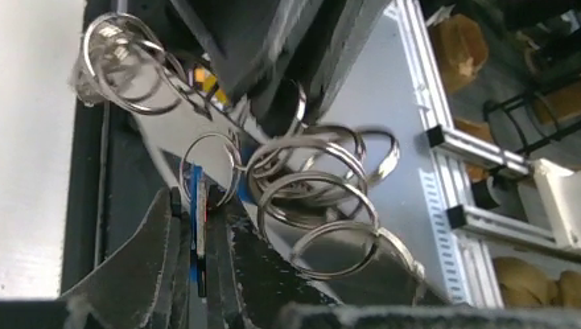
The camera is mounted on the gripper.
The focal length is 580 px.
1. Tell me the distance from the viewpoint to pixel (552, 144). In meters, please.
3.732 m
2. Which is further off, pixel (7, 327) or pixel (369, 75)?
pixel (369, 75)
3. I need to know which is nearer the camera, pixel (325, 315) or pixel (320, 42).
pixel (325, 315)
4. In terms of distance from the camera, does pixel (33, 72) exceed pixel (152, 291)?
yep
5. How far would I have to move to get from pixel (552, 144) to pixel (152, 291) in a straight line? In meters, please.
3.993 m
